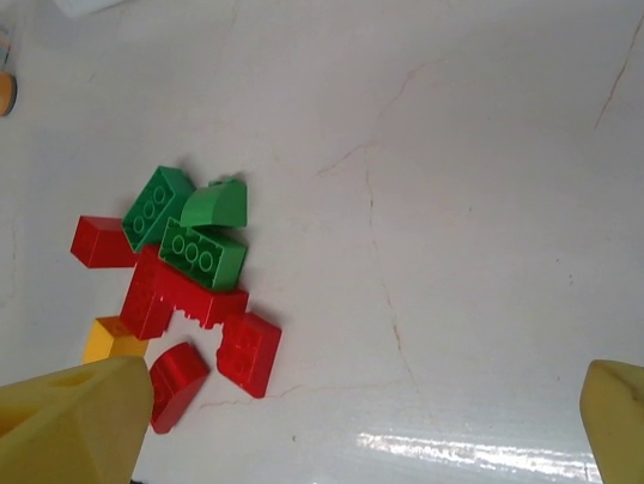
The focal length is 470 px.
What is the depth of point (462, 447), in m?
0.233
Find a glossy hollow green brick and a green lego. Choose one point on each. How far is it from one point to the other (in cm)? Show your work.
Glossy hollow green brick: pixel (159, 204), depth ≈ 35.0 cm
Green lego: pixel (217, 204), depth ≈ 30.5 cm
Gap across the image ≈ 5.7 cm
Depth gap = 35.0 - 30.5 = 4.5 cm
Total distance = √(gap across the image² + depth gap²) = √(5.7² + 4.5²) = 7.3 cm
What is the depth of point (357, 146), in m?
0.281
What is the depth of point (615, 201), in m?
0.205
